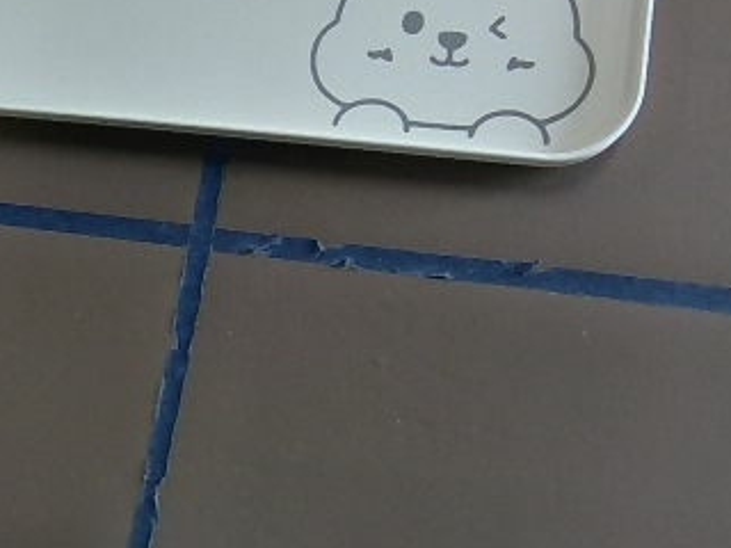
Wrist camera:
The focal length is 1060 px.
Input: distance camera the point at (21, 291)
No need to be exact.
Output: about 0.43 m
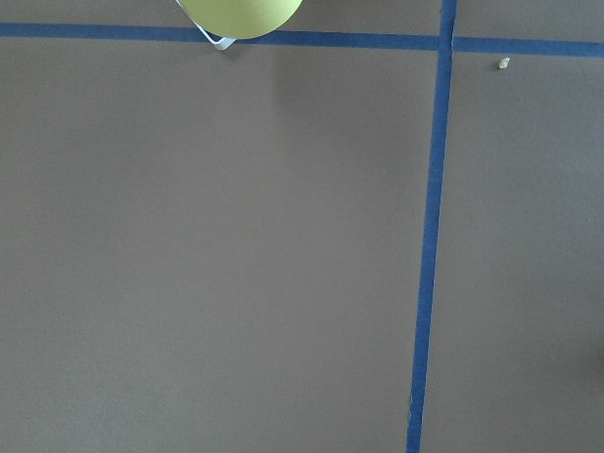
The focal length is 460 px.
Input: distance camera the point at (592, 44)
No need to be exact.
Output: about 0.31 m
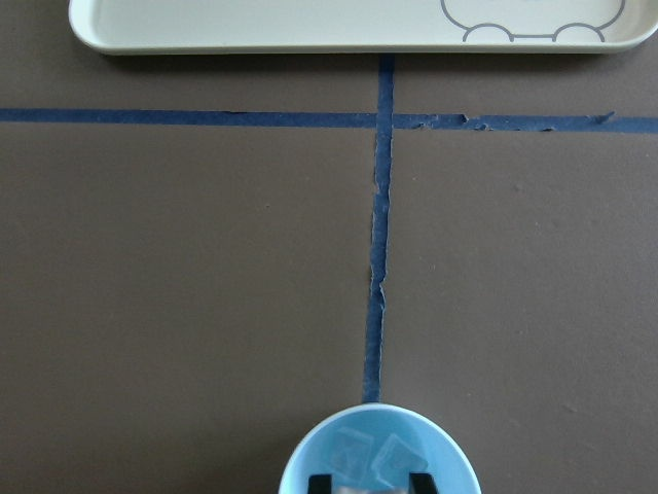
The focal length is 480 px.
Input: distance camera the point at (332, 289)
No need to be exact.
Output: about 0.28 m
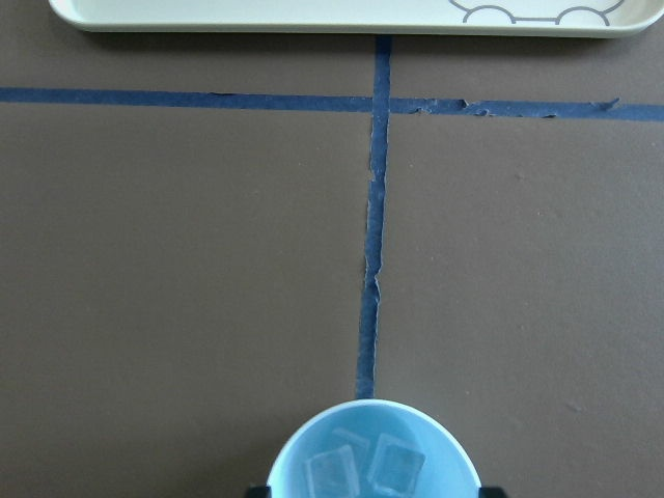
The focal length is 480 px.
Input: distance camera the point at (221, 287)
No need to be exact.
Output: about 0.27 m
